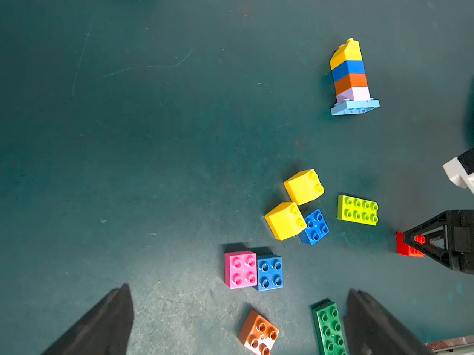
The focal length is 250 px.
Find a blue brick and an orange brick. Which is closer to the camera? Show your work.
Blue brick: at (315, 231), depth: about 30.9 cm
Orange brick: at (257, 336), depth: about 26.9 cm
Comparison: 26.9 < 30.9
Closer: orange brick
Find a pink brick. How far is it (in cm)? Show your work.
Location: (240, 262)
Opposite edges: (224, 270), (256, 269)
Size in the image = sqrt((256 - 224)^2 + (270 - 269)^2) = 32 px
Actual size: about 3.5 cm
Distance = focal length * actual size / size in the image = 250 * 3.5 / 32 = 27.3 cm
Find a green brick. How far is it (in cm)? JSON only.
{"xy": [327, 322], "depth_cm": 30.9}
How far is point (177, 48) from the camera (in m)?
0.294
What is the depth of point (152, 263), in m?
0.255
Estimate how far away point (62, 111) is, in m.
0.245
